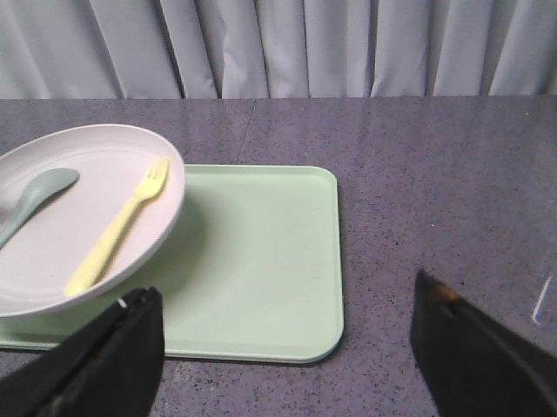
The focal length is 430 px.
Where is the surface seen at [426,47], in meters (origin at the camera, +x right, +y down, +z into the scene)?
(0.239, -0.239, 0.683)

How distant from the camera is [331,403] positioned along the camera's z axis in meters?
0.302

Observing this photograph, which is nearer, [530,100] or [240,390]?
[240,390]

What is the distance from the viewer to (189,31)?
27.15 inches

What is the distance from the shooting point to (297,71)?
72.0cm

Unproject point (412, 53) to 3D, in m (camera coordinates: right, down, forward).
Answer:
(0.218, -0.232, 0.690)

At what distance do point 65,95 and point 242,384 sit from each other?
66.6 cm

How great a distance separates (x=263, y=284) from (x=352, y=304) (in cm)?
8.1

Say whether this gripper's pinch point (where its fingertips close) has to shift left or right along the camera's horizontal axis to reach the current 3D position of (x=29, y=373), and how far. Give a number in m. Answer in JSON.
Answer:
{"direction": "left", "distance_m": 0.046}

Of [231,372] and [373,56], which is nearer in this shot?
[231,372]

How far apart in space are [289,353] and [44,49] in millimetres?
675

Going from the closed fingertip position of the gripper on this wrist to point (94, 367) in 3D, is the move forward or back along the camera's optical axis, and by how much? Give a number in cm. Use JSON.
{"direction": "back", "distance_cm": 3.7}

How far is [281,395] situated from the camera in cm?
30.8

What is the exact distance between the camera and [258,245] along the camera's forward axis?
0.430 meters

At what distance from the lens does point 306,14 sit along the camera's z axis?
0.666 metres

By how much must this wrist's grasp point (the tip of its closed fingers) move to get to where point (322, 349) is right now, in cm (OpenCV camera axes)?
(3.3, 8.5, 21.5)

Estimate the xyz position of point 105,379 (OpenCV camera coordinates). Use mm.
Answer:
(-33, 35, 84)

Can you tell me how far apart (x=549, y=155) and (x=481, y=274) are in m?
0.256

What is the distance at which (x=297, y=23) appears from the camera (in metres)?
0.674

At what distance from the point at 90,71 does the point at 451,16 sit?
0.594 m

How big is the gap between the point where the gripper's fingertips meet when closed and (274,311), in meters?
0.257

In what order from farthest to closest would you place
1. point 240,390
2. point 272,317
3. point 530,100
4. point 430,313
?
point 530,100 > point 272,317 > point 240,390 > point 430,313

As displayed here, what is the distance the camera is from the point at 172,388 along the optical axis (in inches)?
12.42

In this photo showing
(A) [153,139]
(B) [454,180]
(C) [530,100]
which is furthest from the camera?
(C) [530,100]

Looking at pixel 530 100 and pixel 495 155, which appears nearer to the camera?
pixel 495 155

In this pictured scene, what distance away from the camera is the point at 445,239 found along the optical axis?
433mm

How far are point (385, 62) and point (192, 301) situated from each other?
0.513 metres
